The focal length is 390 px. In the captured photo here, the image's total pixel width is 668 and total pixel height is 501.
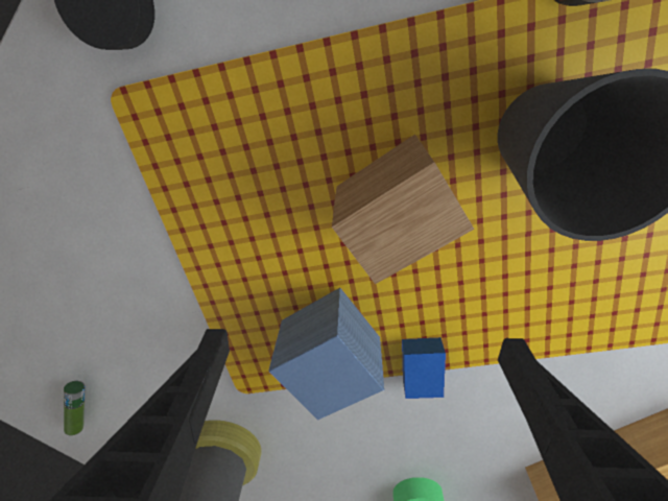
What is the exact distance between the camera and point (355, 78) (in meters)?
0.263

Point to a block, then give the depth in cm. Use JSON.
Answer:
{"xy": [397, 211], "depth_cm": 22.5}

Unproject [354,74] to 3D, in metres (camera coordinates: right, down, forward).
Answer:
(0.014, -0.117, 0.262)

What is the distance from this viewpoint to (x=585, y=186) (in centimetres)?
25.0

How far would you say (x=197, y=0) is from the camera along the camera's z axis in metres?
0.249

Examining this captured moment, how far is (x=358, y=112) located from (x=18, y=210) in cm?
28.5

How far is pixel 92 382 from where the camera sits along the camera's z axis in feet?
1.342

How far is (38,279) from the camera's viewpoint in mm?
352

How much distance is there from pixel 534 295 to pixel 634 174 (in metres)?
0.135

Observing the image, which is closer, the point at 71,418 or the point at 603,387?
the point at 603,387

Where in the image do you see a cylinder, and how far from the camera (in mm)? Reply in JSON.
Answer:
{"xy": [109, 22], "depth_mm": 237}

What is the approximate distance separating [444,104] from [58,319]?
38.7 cm

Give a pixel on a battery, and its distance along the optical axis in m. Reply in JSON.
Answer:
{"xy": [73, 407], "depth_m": 0.403}

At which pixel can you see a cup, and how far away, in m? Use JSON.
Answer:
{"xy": [592, 152], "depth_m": 0.260}

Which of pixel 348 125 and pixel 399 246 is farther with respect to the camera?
pixel 348 125

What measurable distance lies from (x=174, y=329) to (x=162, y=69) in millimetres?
225

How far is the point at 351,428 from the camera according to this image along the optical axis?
424 millimetres

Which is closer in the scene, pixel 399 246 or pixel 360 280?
pixel 399 246

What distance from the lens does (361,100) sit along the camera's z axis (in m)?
0.269

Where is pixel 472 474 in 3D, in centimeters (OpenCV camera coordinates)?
(15.8, 25.5, 45.0)

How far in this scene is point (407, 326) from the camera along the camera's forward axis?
0.355 m
